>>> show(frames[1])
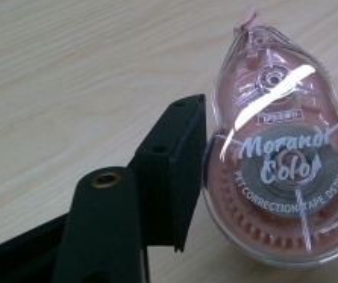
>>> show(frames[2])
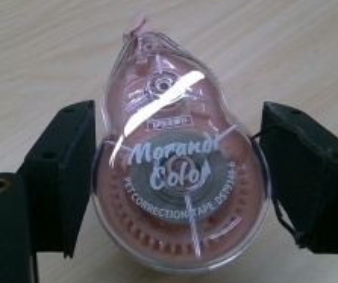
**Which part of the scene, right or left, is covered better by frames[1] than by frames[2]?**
Left.

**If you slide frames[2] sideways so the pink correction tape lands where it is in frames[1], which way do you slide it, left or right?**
Right.

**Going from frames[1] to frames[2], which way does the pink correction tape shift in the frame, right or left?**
Left.

